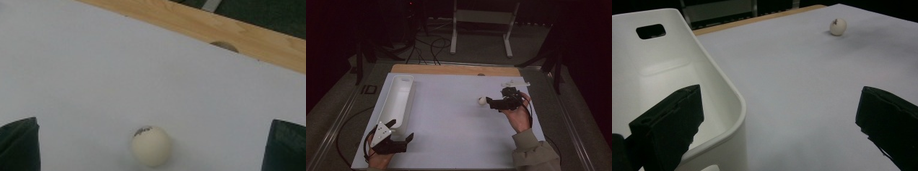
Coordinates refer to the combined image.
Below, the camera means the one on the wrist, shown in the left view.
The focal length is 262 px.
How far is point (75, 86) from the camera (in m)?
0.331
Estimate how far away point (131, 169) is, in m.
0.271
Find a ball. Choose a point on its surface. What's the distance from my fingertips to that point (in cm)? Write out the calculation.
Where the fingertips would meet: at (144, 132), depth ≈ 11.2 cm
Ball: at (149, 145), depth ≈ 24.5 cm
Ahead = object depth − fingertip depth = 24.5 − 11.2 = 13.3 cm
Right of the fingertips ≈ 1.5 cm
Down from the fingertips ≈ 2.0 cm
Total distance = √(ahead² + right² + down²) = √(13.3² + 1.5² + 2.0²) = 13.5 cm
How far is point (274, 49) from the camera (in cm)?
38.9
